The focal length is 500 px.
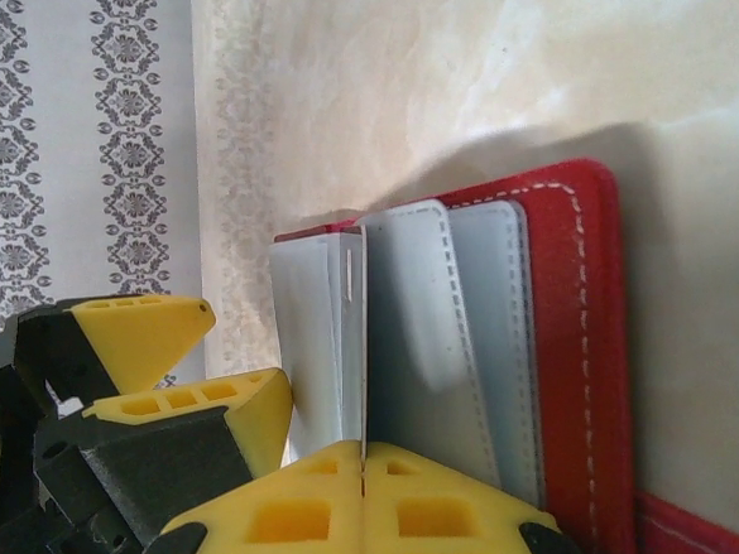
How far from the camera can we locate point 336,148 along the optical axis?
15.1 cm

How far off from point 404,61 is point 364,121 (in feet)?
0.079

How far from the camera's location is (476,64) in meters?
0.087

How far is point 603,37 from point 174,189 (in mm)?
615

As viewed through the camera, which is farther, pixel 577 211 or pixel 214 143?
pixel 214 143

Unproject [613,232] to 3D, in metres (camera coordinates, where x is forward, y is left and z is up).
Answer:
(0.061, -0.030, 0.005)

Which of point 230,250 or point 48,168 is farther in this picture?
point 48,168

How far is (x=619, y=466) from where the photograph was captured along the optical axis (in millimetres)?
62

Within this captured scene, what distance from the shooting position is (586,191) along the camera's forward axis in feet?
0.202

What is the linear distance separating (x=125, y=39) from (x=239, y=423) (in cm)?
57.7

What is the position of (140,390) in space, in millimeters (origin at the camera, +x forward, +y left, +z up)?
(243, 113, -56)

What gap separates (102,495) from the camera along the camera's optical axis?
12.8 centimetres

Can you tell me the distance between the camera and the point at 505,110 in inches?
3.16

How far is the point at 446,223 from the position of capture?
87mm

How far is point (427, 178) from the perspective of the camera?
0.104 metres

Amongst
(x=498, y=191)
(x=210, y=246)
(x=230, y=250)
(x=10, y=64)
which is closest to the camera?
(x=498, y=191)

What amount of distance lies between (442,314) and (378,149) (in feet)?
0.172
